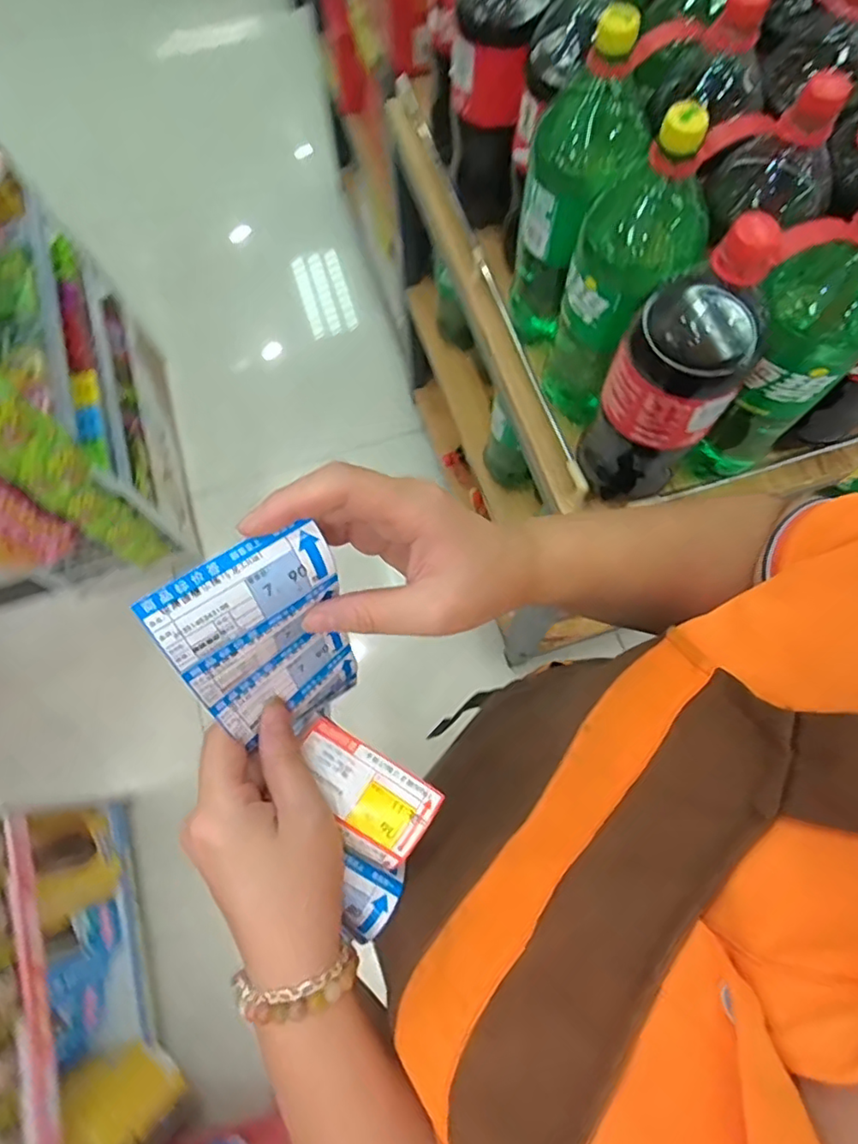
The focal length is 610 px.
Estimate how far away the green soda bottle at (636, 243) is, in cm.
57.3
